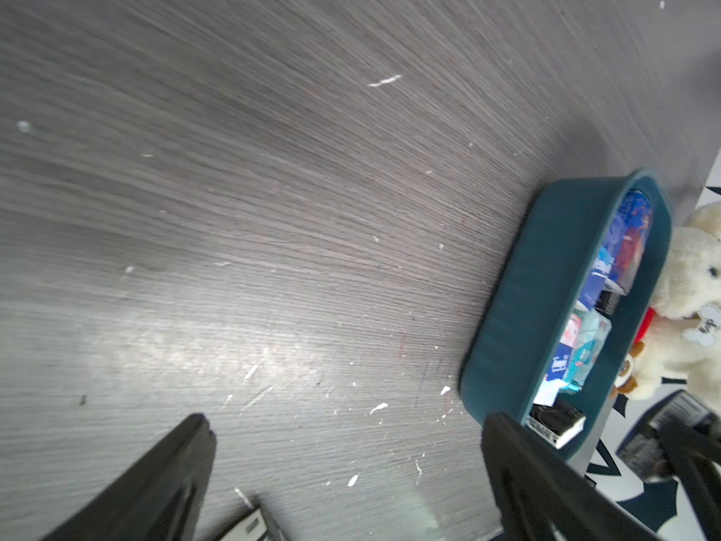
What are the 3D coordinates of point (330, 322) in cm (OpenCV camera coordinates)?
(-2.0, 3.1, 19.3)

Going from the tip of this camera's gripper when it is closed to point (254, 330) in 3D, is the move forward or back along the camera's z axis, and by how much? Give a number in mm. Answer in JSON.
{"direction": "forward", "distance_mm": 69}

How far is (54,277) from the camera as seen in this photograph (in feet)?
0.367

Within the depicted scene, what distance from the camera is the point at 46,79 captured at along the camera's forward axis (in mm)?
97

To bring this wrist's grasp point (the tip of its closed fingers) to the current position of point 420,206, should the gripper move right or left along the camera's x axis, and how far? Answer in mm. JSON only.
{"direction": "right", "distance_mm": 47}

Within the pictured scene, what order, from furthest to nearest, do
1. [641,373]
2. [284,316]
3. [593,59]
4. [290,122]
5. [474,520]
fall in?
1. [641,373]
2. [474,520]
3. [593,59]
4. [284,316]
5. [290,122]

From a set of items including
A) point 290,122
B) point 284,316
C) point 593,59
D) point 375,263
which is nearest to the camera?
point 290,122

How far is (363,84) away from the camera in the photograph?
16.3 cm

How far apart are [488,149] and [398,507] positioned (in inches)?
11.95

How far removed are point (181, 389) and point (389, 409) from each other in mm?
157

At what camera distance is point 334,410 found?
0.214 metres

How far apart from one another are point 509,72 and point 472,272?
0.142 metres

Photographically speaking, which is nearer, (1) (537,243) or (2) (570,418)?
(1) (537,243)

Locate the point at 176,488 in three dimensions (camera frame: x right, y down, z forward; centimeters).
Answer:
(-5.2, 5.7, 8.3)

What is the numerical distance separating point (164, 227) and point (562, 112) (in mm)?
320

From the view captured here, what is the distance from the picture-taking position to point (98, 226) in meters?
0.116

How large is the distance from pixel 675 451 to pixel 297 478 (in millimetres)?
245

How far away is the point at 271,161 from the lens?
147 mm

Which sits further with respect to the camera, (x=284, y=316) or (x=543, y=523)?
(x=284, y=316)

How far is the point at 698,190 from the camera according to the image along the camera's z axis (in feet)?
1.823

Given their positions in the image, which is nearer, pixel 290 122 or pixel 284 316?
pixel 290 122

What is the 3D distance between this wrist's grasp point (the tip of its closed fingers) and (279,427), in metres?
0.116

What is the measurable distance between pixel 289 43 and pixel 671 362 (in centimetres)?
63.1

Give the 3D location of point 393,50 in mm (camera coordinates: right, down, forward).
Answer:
(18, -116, 168)

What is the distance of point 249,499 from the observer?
194 mm

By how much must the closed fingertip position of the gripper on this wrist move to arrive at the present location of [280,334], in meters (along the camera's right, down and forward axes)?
(-0.041, -0.013, 0.079)

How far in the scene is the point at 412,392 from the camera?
0.258 meters
